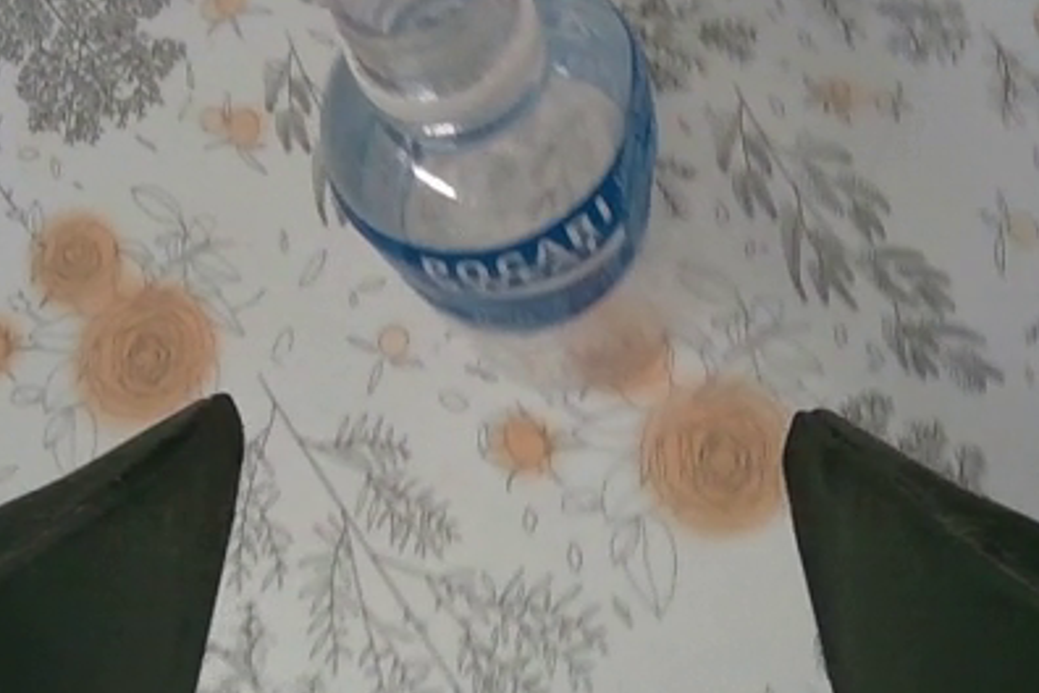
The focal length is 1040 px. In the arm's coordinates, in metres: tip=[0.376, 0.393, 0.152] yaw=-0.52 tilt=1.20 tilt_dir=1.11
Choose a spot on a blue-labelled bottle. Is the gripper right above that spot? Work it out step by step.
Blue-labelled bottle: at (486, 106)
Where the gripper would land: (597, 531)
Offset right in the picture ≈ -0.005 m
Offset up in the picture ≈ 0.053 m
Picture right, in the arm's axes = (cos(yaw), sin(yaw)) = (cos(-0.52), sin(-0.52)) = (0.868, -0.497)
Picture up, in the arm's axes = (-sin(yaw), cos(yaw)) = (0.497, 0.868)
Move = offset right · picture right + offset up · picture up = -0.005 · (0.868, -0.497) + 0.053 · (0.497, 0.868) = (0.022, 0.048) m
Target = tip + move = (0.376, 0.393) + (0.022, 0.048) = (0.398, 0.441) m
Length of the move = √(0.022² + 0.048²) = 0.053 m
Lined up (within 0.02 m)? 0.053 ≥ 0.02, so no
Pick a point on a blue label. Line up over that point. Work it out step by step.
Blue label: at (533, 282)
Where the gripper would land: (597, 531)
Offset right in the picture ≈ -0.002 m
Offset up in the picture ≈ 0.035 m
Picture right, in the arm's axes = (cos(yaw), sin(yaw)) = (cos(-0.52), sin(-0.52)) = (0.868, -0.497)
Picture up, in the arm's axes = (-sin(yaw), cos(yaw)) = (0.497, 0.868)
Move = offset right · picture right + offset up · picture up = -0.002 · (0.868, -0.497) + 0.035 · (0.497, 0.868) = (0.016, 0.031) m
Target = tip + move = (0.376, 0.393) + (0.016, 0.031) = (0.392, 0.424) m
Length of the move = √(0.016² + 0.031²) = 0.035 m
Lined up already (within 0.02 m)? 0.035 ≥ 0.02, so no
